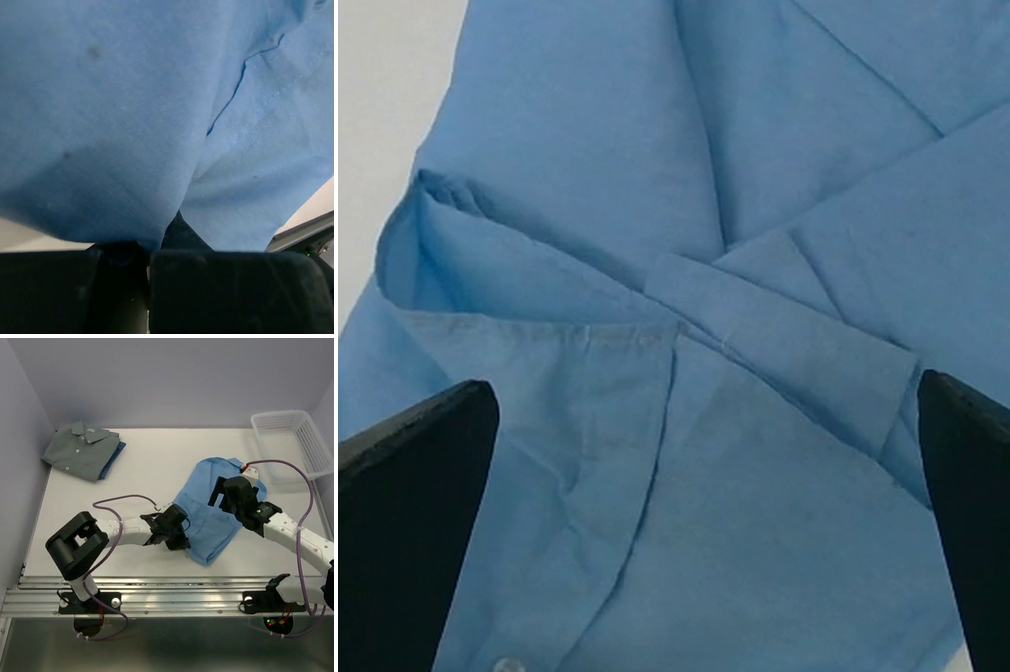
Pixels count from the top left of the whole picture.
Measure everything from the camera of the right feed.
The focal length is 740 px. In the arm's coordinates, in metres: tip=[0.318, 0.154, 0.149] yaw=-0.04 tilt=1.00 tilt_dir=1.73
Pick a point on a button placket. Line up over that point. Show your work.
Button placket: pixel (745, 314)
Going straight down, the gripper lands at: (812, 382)
Gap right in the image ≈ -0.024 m
Gap up in the image ≈ 0.025 m
Image right, in the arm's axes = (cos(yaw), sin(yaw)) = (cos(-0.04), sin(-0.04)) = (0.999, -0.040)
Image up, in the arm's axes = (-sin(yaw), cos(yaw)) = (0.040, 0.999)
Move = gap right × image right + gap up × image up = -0.024 × (0.999, -0.040) + 0.025 × (0.040, 0.999) = (-0.023, 0.026) m
Target = tip + move = (0.318, 0.154) + (-0.023, 0.026) = (0.295, 0.180) m
Distance to move = √((-0.023)² + 0.026²) = 0.035 m
Lined up before moving (within 0.02 m)? 0.035 ≥ 0.02, so no
